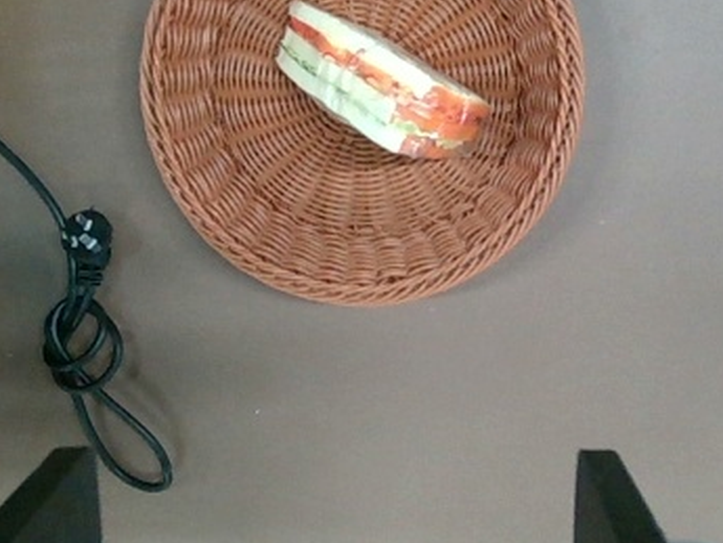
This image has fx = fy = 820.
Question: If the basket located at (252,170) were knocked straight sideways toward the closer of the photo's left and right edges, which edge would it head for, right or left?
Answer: left

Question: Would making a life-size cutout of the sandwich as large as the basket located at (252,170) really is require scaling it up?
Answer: yes

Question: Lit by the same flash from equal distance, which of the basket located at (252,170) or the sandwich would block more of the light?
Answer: the basket

